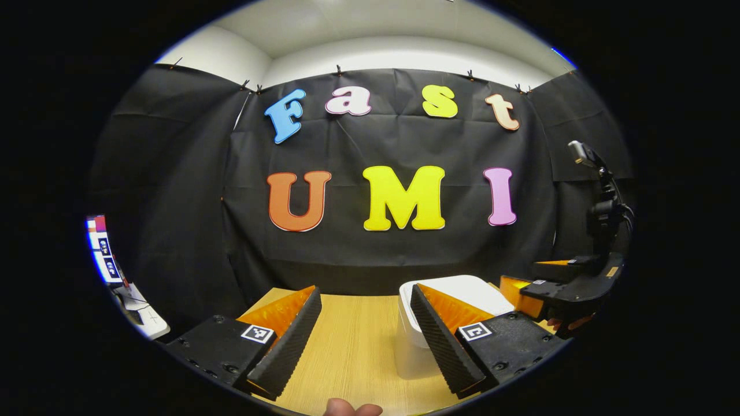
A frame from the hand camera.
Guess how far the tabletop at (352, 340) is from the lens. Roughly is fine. 436 mm
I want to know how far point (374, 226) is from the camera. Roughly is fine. 733 mm
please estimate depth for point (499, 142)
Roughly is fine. 651 mm
